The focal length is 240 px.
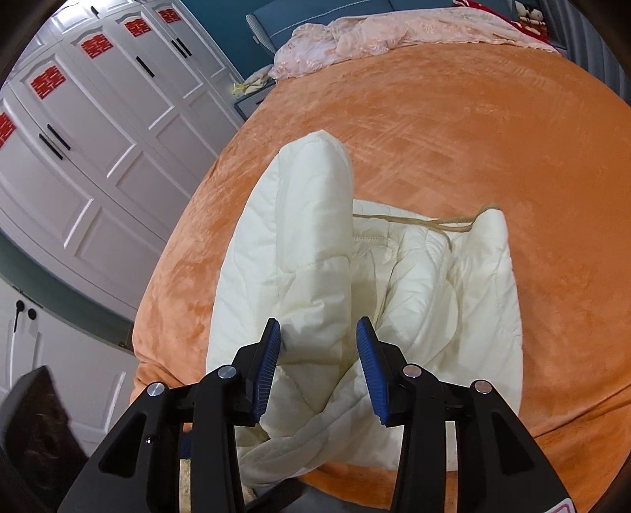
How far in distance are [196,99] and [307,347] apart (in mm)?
1874

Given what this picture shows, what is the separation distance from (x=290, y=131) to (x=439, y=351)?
2.251 feet

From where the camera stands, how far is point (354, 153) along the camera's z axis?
442 millimetres

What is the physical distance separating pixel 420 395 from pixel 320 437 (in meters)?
0.068

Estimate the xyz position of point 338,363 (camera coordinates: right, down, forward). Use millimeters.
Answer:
(12, 55, 130)

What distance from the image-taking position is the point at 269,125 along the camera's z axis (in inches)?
29.51

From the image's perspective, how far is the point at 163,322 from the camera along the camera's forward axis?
420 mm

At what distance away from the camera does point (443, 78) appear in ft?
1.597

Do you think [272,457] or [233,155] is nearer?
[272,457]

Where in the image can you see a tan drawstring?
[434,222]

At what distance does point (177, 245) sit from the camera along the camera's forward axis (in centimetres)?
56.5

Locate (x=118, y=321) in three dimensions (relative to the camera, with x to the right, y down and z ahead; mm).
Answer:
(-1230, 348, 1108)

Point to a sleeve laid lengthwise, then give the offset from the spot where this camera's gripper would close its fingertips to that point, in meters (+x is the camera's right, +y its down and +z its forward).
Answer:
(311,220), offset (-0.005, -0.062, 0.009)

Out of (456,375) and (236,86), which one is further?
(236,86)

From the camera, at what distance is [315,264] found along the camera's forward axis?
0.431 ft

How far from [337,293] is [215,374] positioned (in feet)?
0.262

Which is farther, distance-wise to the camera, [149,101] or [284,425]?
[149,101]

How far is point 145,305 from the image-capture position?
0.497 m

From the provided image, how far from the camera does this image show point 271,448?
0.097 m
